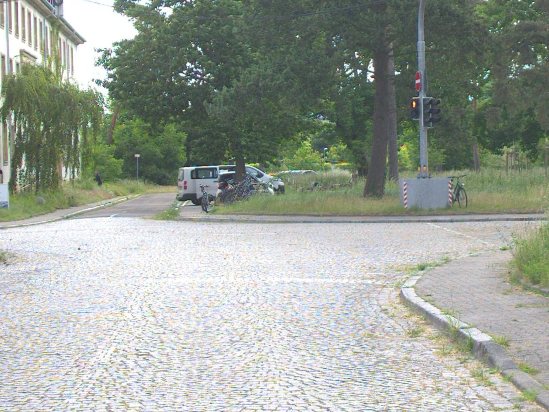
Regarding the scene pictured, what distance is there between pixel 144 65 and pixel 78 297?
48098 mm

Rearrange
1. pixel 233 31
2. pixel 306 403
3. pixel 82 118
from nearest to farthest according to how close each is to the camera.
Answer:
pixel 306 403, pixel 233 31, pixel 82 118

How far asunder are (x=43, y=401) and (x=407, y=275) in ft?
41.4

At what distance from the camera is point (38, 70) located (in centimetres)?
7800

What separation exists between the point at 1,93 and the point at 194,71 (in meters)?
12.4

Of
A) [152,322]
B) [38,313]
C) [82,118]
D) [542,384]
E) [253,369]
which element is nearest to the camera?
[542,384]

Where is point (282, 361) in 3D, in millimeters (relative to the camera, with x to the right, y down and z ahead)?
(63, 1249, 12635)

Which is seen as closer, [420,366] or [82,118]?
[420,366]

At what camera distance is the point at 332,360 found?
1280cm

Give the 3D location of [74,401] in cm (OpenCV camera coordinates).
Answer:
(-136, 132, 1063)

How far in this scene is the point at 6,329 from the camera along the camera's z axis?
1571 cm

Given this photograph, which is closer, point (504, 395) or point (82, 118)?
point (504, 395)

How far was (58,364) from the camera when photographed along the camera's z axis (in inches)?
499

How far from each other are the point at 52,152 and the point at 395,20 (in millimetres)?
31194

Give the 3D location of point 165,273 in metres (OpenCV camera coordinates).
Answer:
(-1.62, 1.00, 23.37)

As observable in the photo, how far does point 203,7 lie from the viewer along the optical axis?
65.4 m

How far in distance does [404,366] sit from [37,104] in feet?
213

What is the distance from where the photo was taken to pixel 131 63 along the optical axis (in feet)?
219

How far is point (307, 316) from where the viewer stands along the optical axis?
54.3 ft

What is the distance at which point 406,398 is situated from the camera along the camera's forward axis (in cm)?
1057

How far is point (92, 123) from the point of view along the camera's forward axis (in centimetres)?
7899

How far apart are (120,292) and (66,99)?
5745 cm

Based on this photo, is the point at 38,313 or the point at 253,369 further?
the point at 38,313
